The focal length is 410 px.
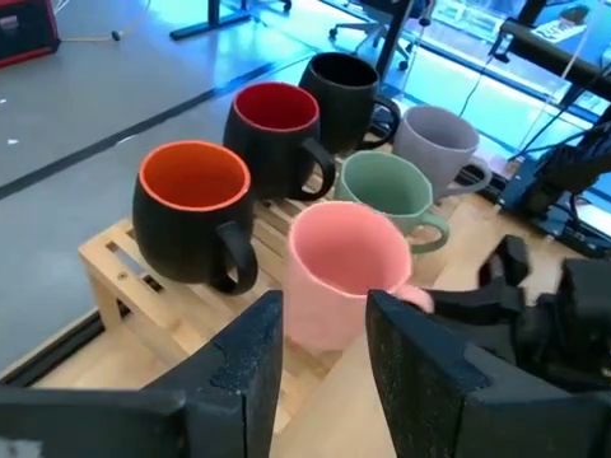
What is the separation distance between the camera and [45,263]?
1434 mm

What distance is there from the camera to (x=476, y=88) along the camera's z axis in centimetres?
284.8

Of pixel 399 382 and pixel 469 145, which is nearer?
pixel 399 382

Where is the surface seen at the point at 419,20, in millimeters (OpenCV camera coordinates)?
(718, -1318, 2646)

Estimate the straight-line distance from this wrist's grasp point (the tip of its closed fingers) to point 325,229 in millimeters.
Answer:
179

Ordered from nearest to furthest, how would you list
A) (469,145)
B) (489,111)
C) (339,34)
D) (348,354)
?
(469,145), (348,354), (489,111), (339,34)

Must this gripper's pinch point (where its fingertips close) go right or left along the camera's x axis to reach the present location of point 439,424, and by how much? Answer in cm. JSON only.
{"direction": "right", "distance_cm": 1.7}

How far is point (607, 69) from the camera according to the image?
103.3cm

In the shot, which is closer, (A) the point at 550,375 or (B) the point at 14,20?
(A) the point at 550,375

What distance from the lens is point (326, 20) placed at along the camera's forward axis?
11.334 ft

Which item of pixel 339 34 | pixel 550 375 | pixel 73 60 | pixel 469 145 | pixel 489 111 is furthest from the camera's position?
pixel 339 34

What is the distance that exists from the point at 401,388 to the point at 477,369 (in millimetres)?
20

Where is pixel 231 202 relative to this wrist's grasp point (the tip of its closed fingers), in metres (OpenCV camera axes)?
(-0.060, -0.040, 0.197)

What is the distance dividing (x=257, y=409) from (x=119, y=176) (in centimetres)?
193.2

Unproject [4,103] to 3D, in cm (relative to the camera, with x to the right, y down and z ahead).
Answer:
(-148.6, -61.9, 194.7)

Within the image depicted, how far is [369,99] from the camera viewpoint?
0.490 m

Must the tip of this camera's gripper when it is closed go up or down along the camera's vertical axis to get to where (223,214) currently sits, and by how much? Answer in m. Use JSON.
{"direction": "up", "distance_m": 0.031}

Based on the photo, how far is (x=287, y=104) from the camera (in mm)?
444

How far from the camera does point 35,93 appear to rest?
2.048 m

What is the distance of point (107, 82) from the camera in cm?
224.4

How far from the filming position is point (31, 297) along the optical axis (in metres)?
1.341

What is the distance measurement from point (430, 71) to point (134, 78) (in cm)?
198.2

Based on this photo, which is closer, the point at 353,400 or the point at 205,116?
the point at 353,400

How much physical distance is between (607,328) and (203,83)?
251.5cm

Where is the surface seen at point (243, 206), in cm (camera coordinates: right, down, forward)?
(-4.9, -1.7, 32.1)

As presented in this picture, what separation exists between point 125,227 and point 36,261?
4.224 ft

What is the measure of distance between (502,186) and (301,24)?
2911mm
